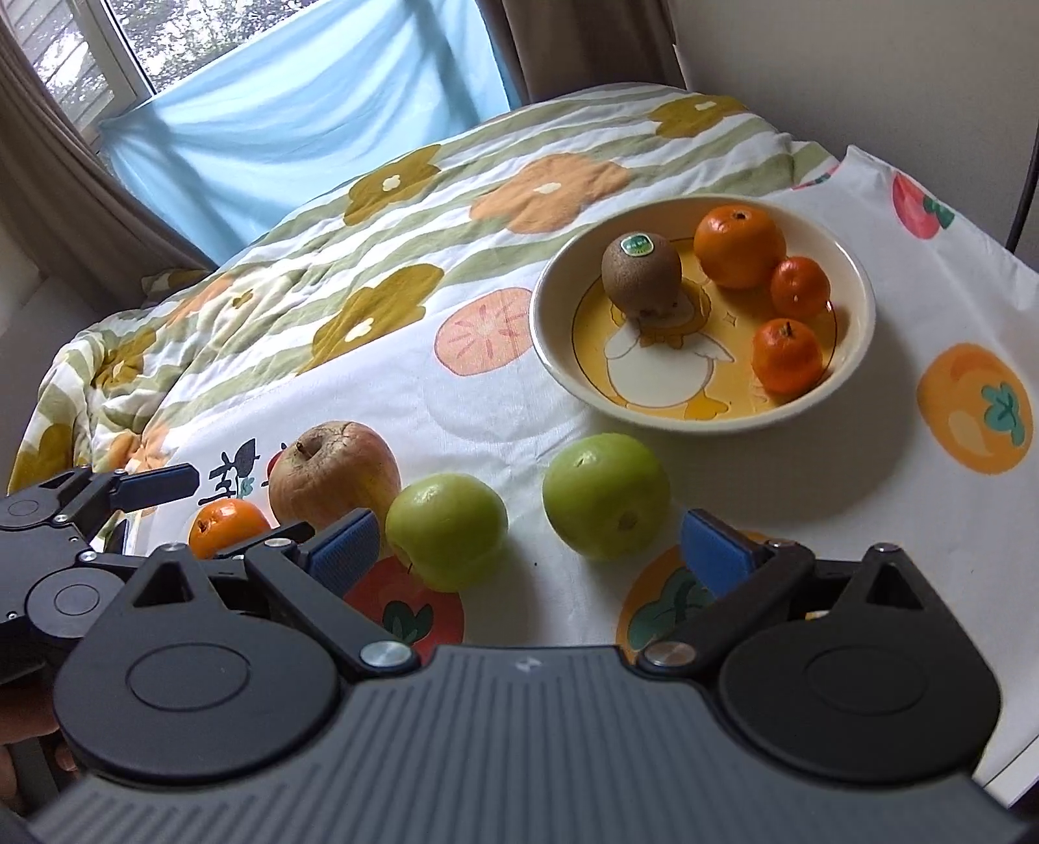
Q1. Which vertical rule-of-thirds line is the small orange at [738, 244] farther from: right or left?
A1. Left

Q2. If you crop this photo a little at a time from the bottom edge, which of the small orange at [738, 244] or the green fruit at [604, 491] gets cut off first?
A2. The green fruit

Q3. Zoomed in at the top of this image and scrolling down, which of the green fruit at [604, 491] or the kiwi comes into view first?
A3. The kiwi

